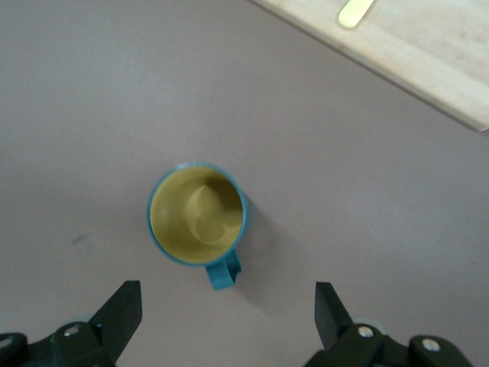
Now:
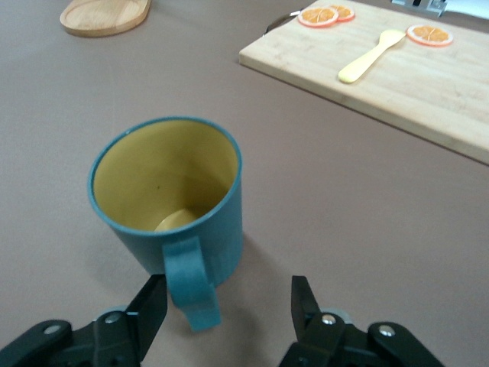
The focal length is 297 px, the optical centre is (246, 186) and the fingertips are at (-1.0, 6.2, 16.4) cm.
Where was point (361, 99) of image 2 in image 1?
[358, 51]
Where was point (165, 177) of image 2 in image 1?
[190, 181]
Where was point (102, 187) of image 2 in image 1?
[155, 222]
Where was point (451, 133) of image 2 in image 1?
[437, 94]
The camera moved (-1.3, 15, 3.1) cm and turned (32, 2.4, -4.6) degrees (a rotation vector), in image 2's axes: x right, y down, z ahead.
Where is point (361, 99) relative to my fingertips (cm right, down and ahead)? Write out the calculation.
Match in image 1: (358, 51)
Lens distortion: small
Without the rotation = (358, 51) rotated by (-32, -2.4, 4.6) degrees = (339, 234)
Disparity in y = 234 - 99 = 135 px
Pixels from centre = 234 - 186 = 48 px
Depth = (focal length × move down - pixels from centre × move ahead) / disparity = (297 × 15 - 48 × 3.1) / 135 = (4455 - 148.8) / 135 = 4306.2 / 135 = 31.9 cm
Right of the camera = (x - centre x) × depth / focal length = (361 - 246) × 31.9 / 297 = 12.4 cm
Down from the camera = (y - centre y) × depth / focal length = (99 - 186) × 31.9 / 297 = -9.3 cm
Offset = (right, down, depth) - fingertips = (12.4, -9.3, 31.9) - (-1.0, 6.2, 16.4) = (13.4, -15.5, 15.5) cm
Would closing now pinch that exact spot? no
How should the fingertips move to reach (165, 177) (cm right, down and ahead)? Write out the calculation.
Match in image 1: (190, 181)
Lens distortion: small
Without the rotation = (190, 181) rotated by (-32, -2.4, 4.6) degrees = (160, 359)
Disparity in y = 359 - 177 = 182 px
Pixels from centre = 359 - 186 = 173 px
Depth = (focal length × move down - pixels from centre × move ahead) / disparity = (297 × 15 - 173 × 3.1) / 182 = (4455 - 536.3) / 182 = 3918.7 / 182 = 21.5 cm
Right of the camera = (x - centre x) × depth / focal length = (165 - 246) × 21.5 / 297 = -5.9 cm
Down from the camera = (y - centre y) × depth / focal length = (177 - 186) × 21.5 / 297 = -0.7 cm
Offset = (right, down, depth) - fingertips = (-5.9, -0.7, 21.5) - (-1.0, 6.2, 16.4) = (-4.9, -6.9, 5.1) cm
Would closing now pinch that exact spot? no
